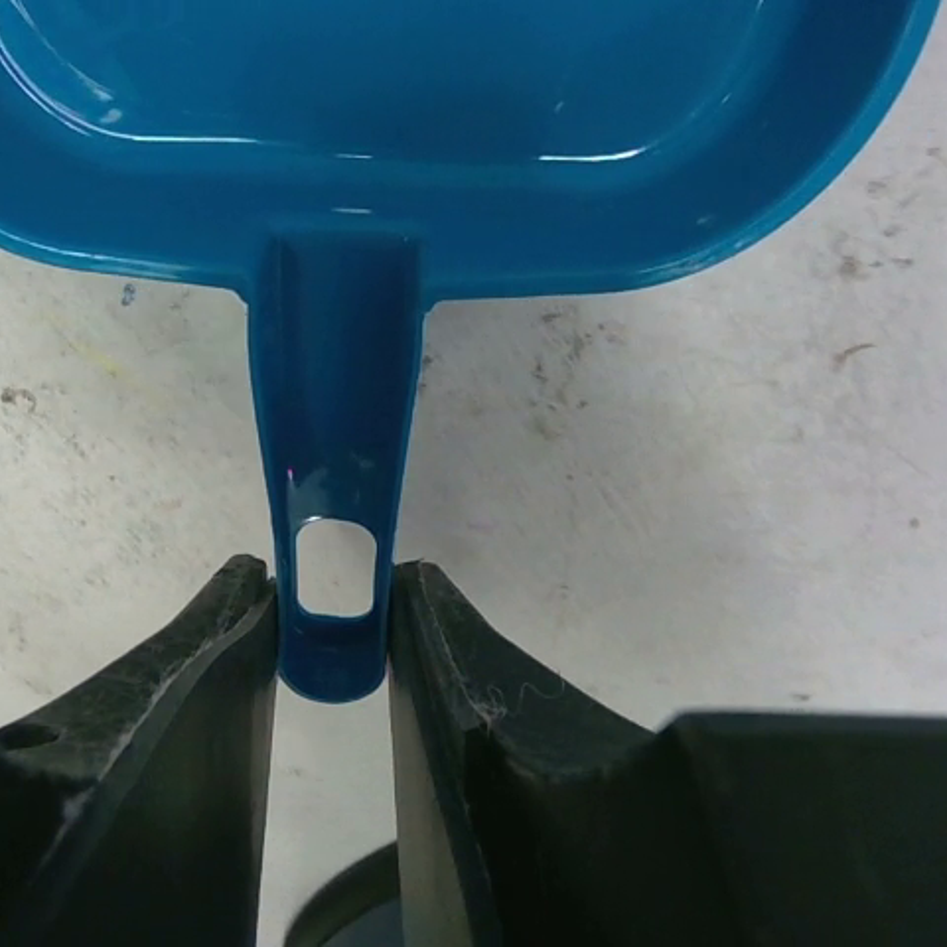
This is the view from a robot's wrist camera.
How far left or right of the fingertips is the blue dustpan? Tell me briefly.

6 mm right or so.

What is the forward (approach-axis) distance from the jaw tips to the blue dustpan? Tell me briefly.

22 mm in the pointing direction.

Check whether the handle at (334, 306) sits less than 100 mm away from the jaw tips. Write 1 for yes and 0 for no.

1

